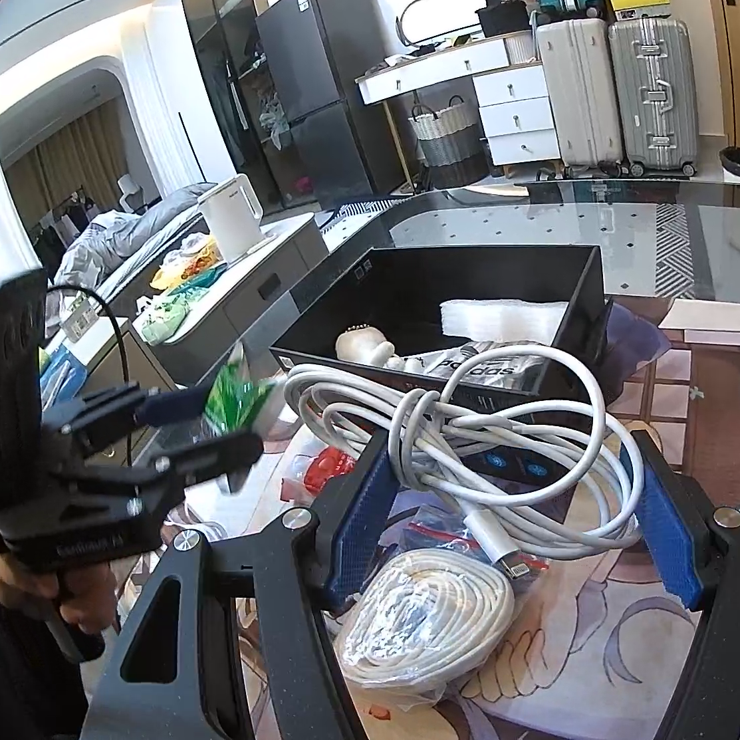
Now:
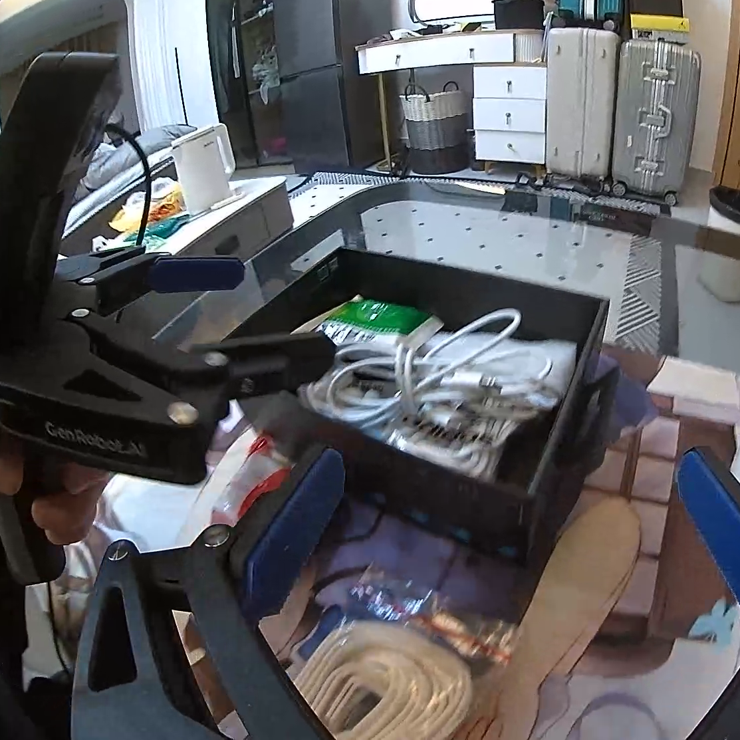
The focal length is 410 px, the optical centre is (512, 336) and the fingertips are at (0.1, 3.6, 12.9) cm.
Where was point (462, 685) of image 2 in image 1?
[503, 593]
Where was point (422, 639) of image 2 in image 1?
[467, 559]
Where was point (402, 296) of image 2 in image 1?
[432, 279]
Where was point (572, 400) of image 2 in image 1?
[571, 329]
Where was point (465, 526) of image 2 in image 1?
[497, 451]
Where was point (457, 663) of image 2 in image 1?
[497, 575]
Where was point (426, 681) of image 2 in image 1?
[470, 593]
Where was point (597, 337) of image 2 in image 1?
[590, 277]
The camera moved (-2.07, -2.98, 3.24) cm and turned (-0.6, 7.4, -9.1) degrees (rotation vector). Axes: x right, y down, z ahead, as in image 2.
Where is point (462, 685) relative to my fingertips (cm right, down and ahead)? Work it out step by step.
Match in image 1: (503, 593)
Lens distortion: too large to triangulate
Depth by eye ~ 11.2 cm
Right of the camera ~ -1.9 cm
Down from the camera ~ 13.3 cm
Offset = (right, down, depth) - fingertips = (-1.9, 13.3, 11.2) - (0.1, 3.6, 12.9) = (-2.0, 9.7, -1.7) cm
Would closing now pinch that exact spot? no
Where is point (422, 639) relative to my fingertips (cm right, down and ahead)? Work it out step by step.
Match in image 1: (467, 559)
Lens distortion: too large to triangulate
Depth by eye ~ 13.0 cm
Right of the camera ~ -3.7 cm
Down from the camera ~ 12.4 cm
Offset = (right, down, depth) - fingertips = (-3.7, 12.4, 13.0) - (0.1, 3.6, 12.9) = (-3.8, 8.8, 0.1) cm
Would closing now pinch that exact spot? no
